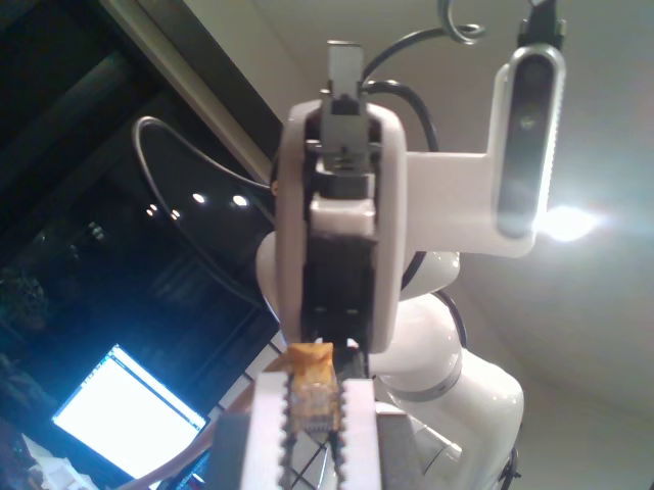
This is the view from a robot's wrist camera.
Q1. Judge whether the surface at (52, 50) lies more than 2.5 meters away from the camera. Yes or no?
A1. No.

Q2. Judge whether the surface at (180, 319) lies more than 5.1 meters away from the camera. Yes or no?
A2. No.

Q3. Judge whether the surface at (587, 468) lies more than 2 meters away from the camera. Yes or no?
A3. Yes.

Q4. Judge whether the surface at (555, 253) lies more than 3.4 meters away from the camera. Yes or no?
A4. No.

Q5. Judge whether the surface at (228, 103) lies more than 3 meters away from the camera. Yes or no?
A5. No.

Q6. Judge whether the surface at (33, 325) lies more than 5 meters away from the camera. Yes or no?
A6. No.

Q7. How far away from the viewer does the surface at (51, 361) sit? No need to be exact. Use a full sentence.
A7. From where the picture was taken, the surface at (51, 361) is about 2.2 meters away.

